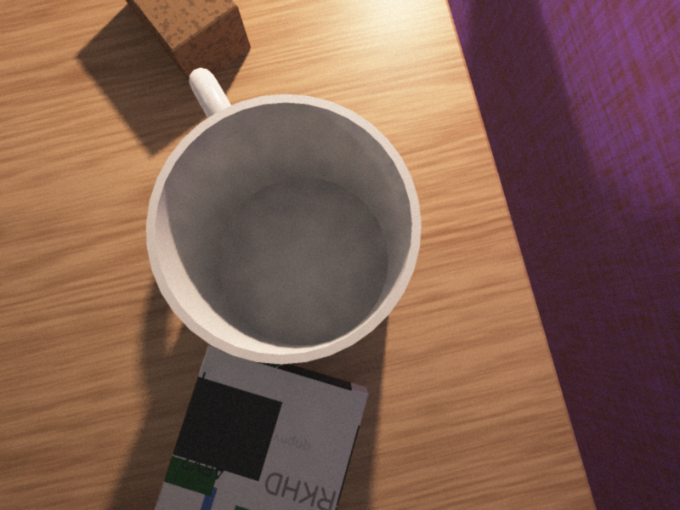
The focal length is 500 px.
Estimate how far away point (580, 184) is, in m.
0.30
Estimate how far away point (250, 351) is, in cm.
15.8
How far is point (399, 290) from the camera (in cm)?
16.1
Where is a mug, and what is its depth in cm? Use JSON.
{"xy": [281, 226], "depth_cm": 25.1}
